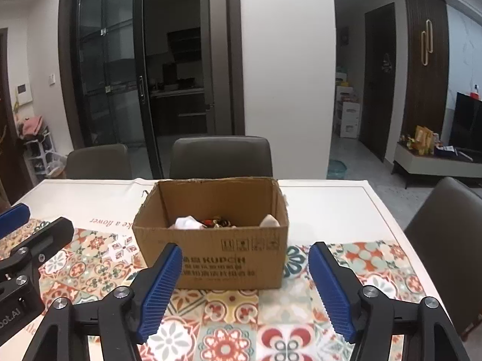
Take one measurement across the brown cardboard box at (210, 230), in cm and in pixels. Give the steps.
True size ≈ 20.2 cm
Opposite edges: (210, 179), (210, 289)
Size in the image = 289 − 179 = 110 px
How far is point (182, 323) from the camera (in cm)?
32.0
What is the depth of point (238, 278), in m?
0.36
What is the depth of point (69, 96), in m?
1.46
